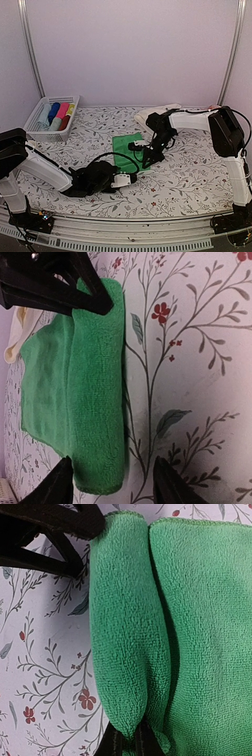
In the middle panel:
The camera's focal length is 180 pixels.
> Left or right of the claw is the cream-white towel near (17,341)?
left
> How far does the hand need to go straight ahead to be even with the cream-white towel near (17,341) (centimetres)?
32.4 centimetres
